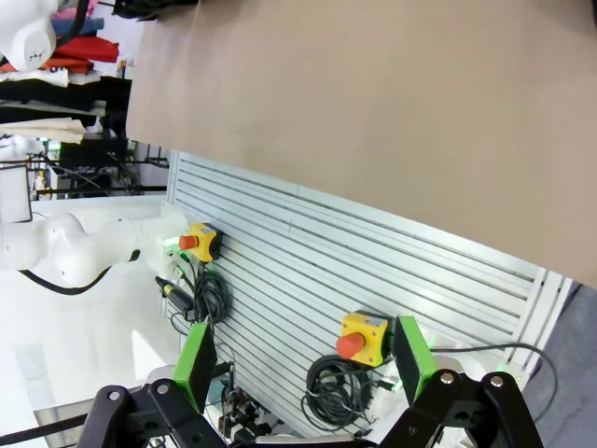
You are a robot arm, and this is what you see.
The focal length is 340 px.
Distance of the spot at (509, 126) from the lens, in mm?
Maybe 313mm.
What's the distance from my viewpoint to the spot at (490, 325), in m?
0.464m, roughly.
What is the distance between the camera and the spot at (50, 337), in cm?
Approximately 100.1cm.
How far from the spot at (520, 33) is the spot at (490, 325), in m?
The distance is about 0.421m.
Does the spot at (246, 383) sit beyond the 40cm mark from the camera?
yes
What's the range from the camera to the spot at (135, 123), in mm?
867mm or so.
